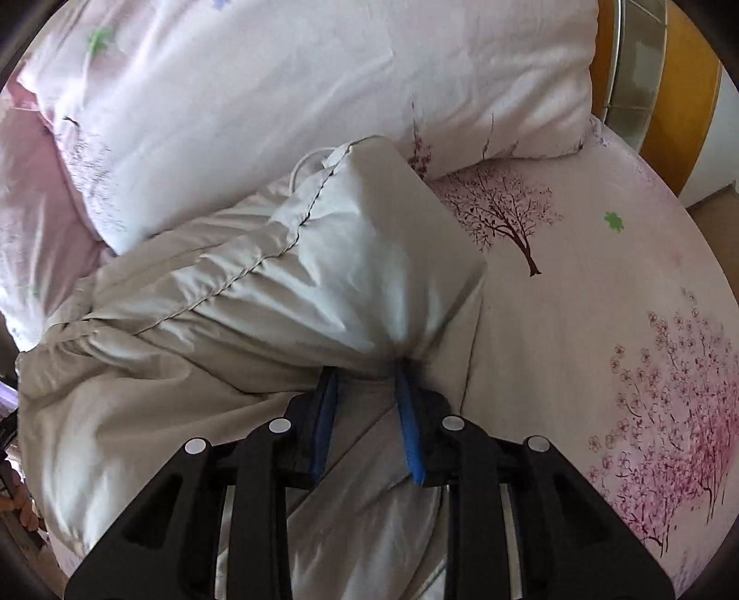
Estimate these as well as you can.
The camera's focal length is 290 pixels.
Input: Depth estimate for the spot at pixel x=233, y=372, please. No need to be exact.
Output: Maybe 11cm.
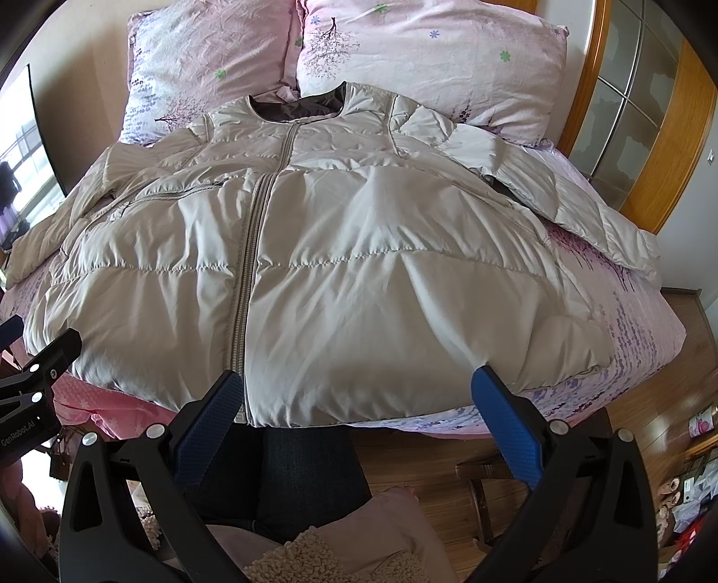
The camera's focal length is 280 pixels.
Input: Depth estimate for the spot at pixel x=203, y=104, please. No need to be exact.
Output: Maybe 39cm.
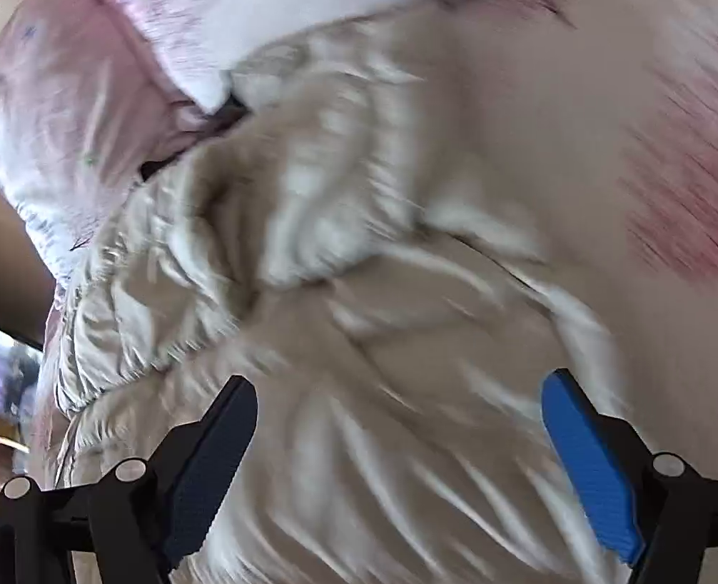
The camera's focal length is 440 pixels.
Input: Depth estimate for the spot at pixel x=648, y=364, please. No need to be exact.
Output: Maybe 15cm.
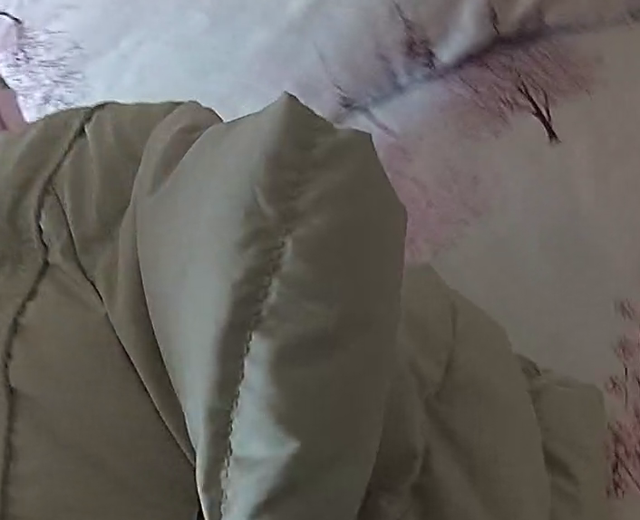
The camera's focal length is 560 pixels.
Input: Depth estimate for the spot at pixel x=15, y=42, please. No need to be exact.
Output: Maybe 38cm.
